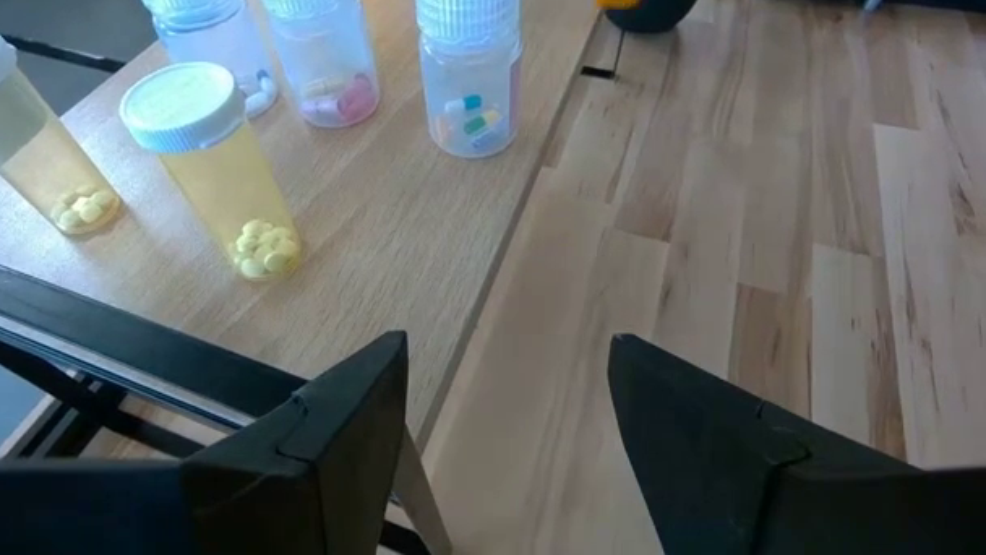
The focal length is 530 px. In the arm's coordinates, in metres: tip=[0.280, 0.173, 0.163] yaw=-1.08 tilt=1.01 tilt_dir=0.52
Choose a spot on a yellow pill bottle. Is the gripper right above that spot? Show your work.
Yellow pill bottle: at (184, 117)
Spot straight below the gripper: (513, 537)
Error right in the picture ≈ -0.072 m
Error up in the picture ≈ 0.045 m
Picture right, in the arm's axes = (cos(yaw), sin(yaw)) = (cos(-1.08), sin(-1.08)) = (0.471, -0.882)
Picture up, in the arm's axes = (-sin(yaw), cos(yaw)) = (0.882, 0.471)
Move = error right × picture right + error up × picture up = -0.072 × (0.471, -0.882) + 0.045 × (0.882, 0.471) = (0.006, 0.085) m
Goal = tip + move = (0.280, 0.173) + (0.006, 0.085) = (0.286, 0.258) m
Length of the move = √(0.006² + 0.085²) = 0.085 m
Lined up (within 0.02 m)? 0.085 ≥ 0.02, so no
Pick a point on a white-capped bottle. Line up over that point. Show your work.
White-capped bottle: at (310, 0)
Spot straight below the gripper: (513, 537)
Error right in the picture ≈ -0.059 m
Error up in the picture ≈ 0.116 m
Picture right, in the arm's axes = (cos(yaw), sin(yaw)) = (cos(-1.08), sin(-1.08)) = (0.471, -0.882)
Picture up, in the arm's axes = (-sin(yaw), cos(yaw)) = (0.882, 0.471)
Move = error right × picture right + error up × picture up = -0.059 × (0.471, -0.882) + 0.116 × (0.882, 0.471) = (0.075, 0.107) m
Goal = tip + move = (0.280, 0.173) + (0.075, 0.107) = (0.355, 0.280) m
Length of the move = √(0.075² + 0.107²) = 0.131 m
Lined up before moving (within 0.02 m)? 0.131 ≥ 0.02, so no
